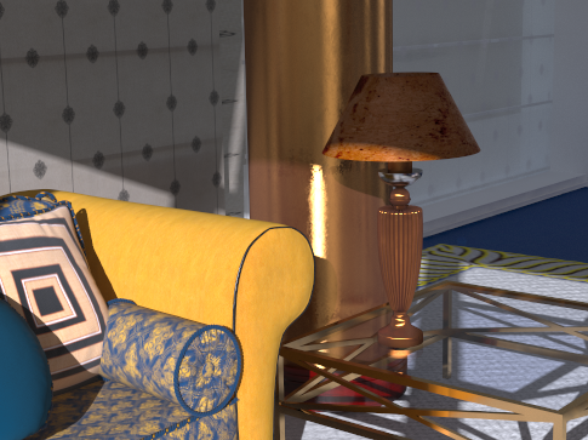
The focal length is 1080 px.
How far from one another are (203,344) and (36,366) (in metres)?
0.39

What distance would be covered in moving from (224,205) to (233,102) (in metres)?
0.57

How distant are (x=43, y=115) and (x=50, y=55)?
0.89ft

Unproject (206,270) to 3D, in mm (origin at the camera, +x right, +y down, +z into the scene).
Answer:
(-214, 125, 2621)

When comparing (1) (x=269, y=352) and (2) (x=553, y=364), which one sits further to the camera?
(2) (x=553, y=364)

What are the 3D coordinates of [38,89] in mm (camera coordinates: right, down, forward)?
(-1129, -578, 4679)

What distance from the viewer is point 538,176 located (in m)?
8.06

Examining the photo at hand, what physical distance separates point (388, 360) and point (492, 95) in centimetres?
439

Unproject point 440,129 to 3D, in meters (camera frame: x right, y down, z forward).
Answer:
(0.39, -0.24, 2.95)

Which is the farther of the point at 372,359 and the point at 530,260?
the point at 372,359

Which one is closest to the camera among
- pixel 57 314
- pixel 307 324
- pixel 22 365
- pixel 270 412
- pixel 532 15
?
pixel 22 365

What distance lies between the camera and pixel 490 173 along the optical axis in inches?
299

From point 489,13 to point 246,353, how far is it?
5.22 metres

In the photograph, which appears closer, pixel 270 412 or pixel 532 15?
pixel 270 412

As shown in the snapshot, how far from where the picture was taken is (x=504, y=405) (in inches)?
107

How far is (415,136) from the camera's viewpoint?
2.92 m

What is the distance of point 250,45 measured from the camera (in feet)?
11.7

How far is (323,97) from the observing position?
11.4ft

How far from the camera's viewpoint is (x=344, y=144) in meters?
2.99

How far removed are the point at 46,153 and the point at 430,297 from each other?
7766 mm

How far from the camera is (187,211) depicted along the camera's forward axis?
287 centimetres

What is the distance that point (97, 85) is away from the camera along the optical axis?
16.2 ft

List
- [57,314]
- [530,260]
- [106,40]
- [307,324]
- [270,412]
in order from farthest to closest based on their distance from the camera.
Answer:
[530,260], [106,40], [307,324], [270,412], [57,314]
